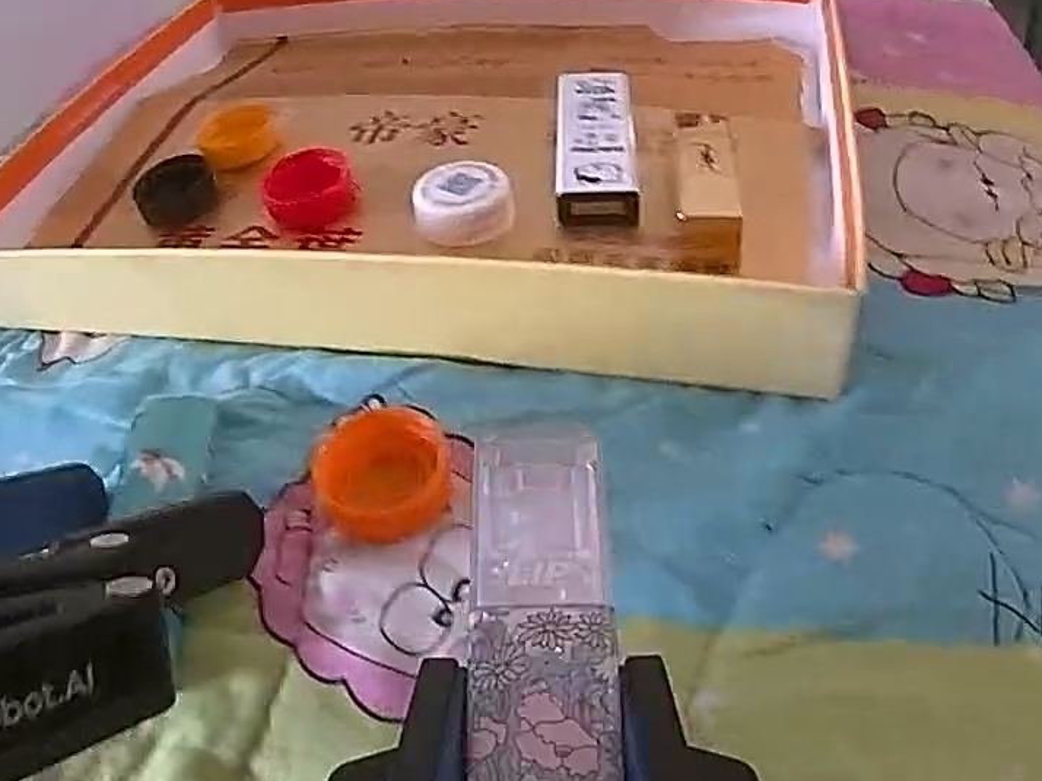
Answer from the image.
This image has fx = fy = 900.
Prompt: After the wrist spins the camera 180 degrees about its viewing axis, where does the black cap near (178,186) appear, left or right?
Response: right

Prompt: Is a leftward sweep from the image centre the one that risks meeting the black cap near (178,186)?
Response: yes

